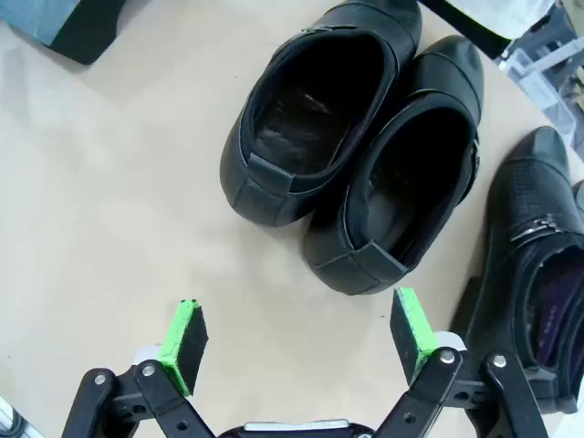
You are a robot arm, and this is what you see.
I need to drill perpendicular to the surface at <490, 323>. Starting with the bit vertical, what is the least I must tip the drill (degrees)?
88 deg
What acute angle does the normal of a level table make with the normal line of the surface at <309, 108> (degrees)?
7 deg
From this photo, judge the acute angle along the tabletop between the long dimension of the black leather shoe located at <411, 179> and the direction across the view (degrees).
54 deg
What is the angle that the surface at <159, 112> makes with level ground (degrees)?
0 deg
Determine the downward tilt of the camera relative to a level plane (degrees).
80 deg
